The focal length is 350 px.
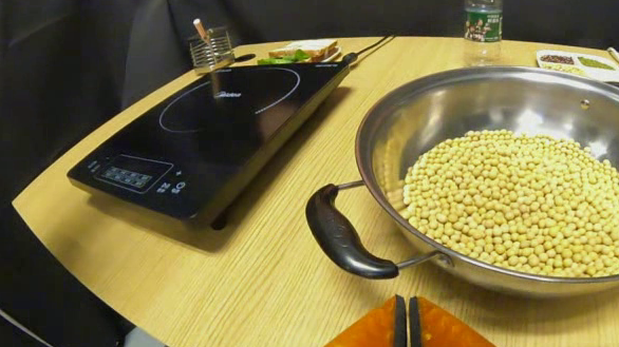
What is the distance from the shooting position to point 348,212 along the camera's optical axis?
282mm

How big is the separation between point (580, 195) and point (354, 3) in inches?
30.57

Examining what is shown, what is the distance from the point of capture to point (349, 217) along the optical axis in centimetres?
27.7

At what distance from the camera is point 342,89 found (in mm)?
515

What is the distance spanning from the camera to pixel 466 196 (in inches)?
9.46

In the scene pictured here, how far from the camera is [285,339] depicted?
0.198m

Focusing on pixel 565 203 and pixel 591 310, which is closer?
pixel 591 310

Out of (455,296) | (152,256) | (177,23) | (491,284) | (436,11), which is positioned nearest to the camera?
(491,284)

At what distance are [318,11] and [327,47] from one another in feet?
0.981

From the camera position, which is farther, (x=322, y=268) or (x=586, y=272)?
(x=322, y=268)

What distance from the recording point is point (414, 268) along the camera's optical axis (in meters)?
0.217

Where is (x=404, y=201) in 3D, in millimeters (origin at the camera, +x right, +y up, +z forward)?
(72, -25, 250)

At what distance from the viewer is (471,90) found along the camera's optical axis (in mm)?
294

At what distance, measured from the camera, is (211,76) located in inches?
20.65

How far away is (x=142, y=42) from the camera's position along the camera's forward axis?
95.3cm

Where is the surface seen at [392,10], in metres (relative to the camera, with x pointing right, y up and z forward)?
(0.185, 0.469, 0.740)

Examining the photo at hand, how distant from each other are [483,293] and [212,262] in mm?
211

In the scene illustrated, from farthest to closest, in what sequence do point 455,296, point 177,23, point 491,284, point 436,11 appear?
point 177,23 → point 436,11 → point 455,296 → point 491,284

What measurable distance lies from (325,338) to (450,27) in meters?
0.818

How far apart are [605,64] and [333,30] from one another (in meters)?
0.682

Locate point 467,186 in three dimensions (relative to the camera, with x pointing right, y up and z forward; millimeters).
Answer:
(126, -13, 249)

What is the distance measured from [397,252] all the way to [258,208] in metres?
0.142

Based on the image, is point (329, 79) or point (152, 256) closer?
point (152, 256)
